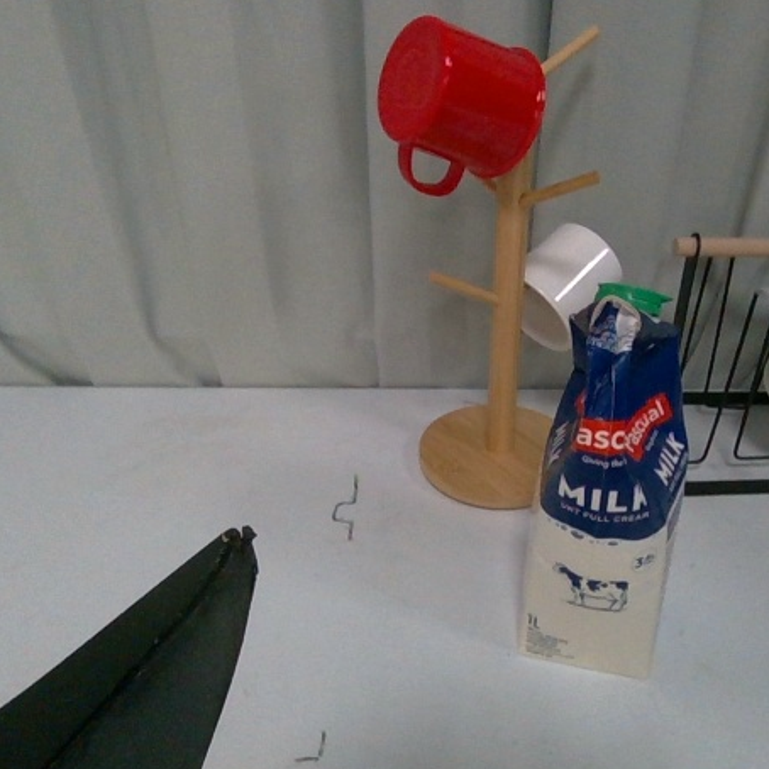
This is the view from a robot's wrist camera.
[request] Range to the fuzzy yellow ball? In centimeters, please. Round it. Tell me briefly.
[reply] I can't find the fuzzy yellow ball in this picture.
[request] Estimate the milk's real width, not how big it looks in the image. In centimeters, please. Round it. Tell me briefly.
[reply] Best guess: 7 centimeters.
